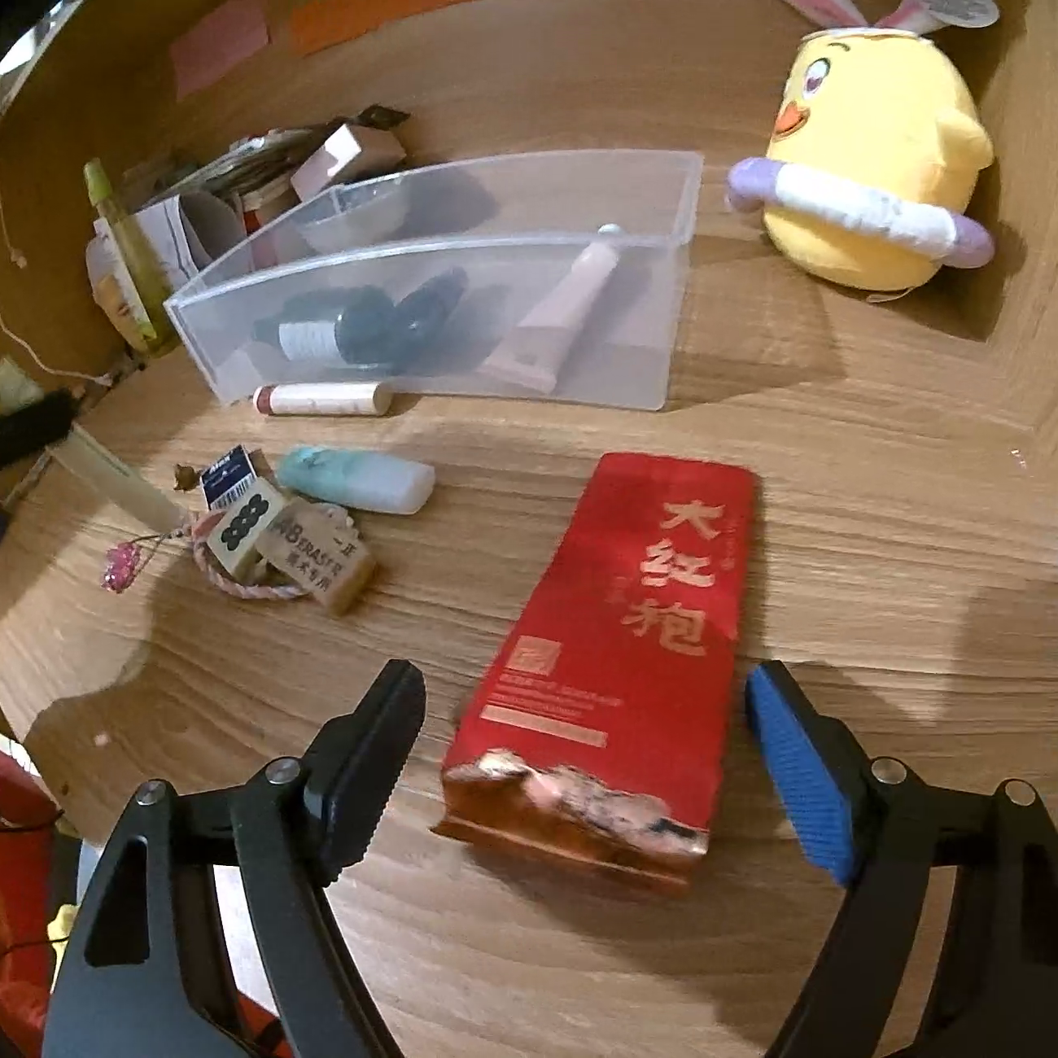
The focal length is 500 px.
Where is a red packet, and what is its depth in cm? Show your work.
Location: (632, 644)
Edges: (505, 638), (733, 683)
Size in the image = √((733 − 505)² + (683 − 638)²) = 232 px
Actual size ≈ 5.3 cm
Depth = focal length × actual size / size in the image = 500 × 5.3 / 232 = 11.4 cm
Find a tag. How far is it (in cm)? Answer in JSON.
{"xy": [323, 554], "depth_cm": 14.3}
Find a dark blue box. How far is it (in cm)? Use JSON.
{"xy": [231, 477], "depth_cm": 18.5}
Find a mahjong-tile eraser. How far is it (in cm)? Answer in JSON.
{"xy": [243, 522], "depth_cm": 15.1}
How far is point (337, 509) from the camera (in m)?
0.165
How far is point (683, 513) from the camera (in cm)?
14.6
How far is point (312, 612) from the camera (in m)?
0.148
